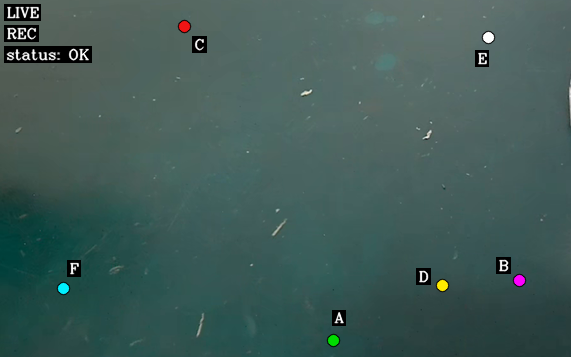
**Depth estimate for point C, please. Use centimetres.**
It's roughly 33.1 centimetres from the lens.

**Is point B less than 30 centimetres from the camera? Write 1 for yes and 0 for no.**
1

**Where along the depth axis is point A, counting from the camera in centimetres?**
Depth: 17.5 centimetres.

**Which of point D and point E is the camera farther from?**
The farther one is point E.

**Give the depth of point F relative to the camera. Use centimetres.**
Roughly 22.6 centimetres.

